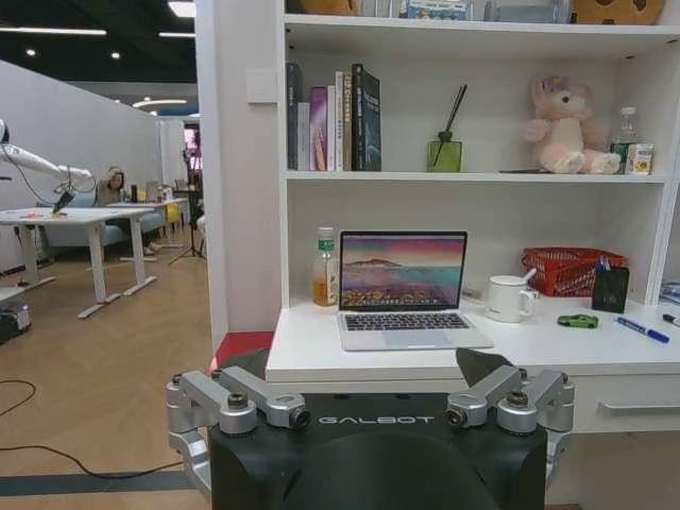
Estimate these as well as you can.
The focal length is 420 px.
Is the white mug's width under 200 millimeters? yes
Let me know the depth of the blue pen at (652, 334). 896 millimeters
